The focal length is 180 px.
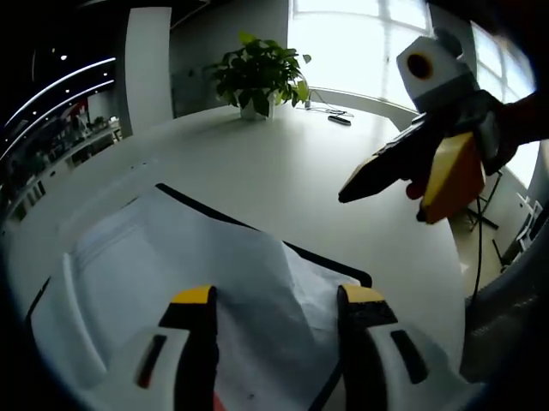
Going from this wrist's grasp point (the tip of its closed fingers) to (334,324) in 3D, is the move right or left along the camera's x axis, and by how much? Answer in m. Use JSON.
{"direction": "right", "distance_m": 0.034}

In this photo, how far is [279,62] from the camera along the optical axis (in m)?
0.486

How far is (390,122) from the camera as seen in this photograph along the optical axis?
3.232ft

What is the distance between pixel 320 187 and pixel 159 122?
2.877 meters

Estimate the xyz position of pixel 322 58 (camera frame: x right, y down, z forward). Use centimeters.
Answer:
(54.5, -178.1, 159.9)

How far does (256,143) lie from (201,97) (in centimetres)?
288.2

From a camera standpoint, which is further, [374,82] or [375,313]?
[374,82]

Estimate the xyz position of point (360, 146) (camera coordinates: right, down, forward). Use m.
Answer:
(0.219, -0.154, 0.420)

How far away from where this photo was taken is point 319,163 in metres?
0.314

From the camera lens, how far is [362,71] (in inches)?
58.78

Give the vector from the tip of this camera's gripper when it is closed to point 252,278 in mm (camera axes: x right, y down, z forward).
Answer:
(-22, -4, 10)

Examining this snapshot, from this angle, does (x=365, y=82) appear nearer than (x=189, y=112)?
Yes

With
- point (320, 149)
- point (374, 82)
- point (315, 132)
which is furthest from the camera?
point (374, 82)

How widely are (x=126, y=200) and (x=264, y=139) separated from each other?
334 millimetres

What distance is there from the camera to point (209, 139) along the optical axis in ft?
1.435

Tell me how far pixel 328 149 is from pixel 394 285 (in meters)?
0.320

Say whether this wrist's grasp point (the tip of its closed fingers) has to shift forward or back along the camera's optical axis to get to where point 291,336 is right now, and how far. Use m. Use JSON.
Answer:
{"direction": "back", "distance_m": 0.025}

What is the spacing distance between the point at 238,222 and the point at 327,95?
7.106 ft

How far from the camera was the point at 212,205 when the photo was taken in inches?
8.37

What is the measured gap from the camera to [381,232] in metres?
0.180

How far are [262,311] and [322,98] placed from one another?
225.9 cm

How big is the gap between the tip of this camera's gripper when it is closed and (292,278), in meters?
0.013

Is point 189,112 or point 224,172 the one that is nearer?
point 224,172

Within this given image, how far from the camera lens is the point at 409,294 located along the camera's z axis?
0.116 meters

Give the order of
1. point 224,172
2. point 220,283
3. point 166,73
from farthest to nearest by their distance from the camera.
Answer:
point 166,73
point 224,172
point 220,283

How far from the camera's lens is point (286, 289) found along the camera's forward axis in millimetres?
116

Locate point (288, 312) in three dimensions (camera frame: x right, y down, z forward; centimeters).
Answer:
(0.8, 7.0, 10.3)
